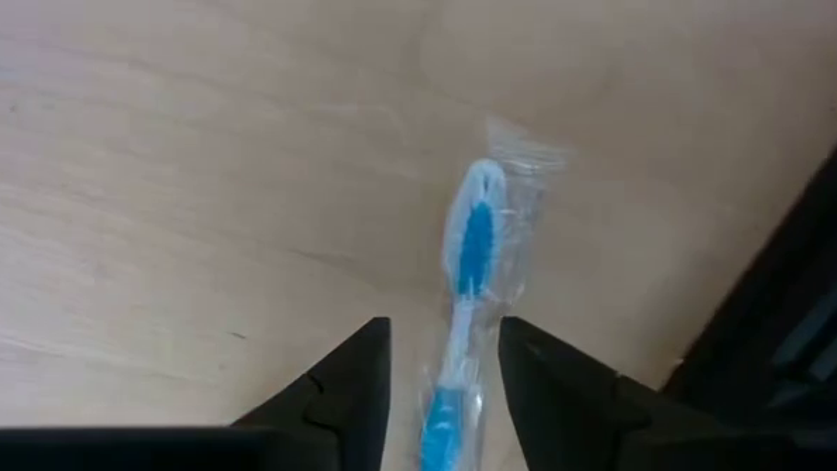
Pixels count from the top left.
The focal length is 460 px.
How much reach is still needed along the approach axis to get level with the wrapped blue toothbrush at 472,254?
1.9 centimeters
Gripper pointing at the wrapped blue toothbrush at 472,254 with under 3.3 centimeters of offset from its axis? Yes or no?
yes
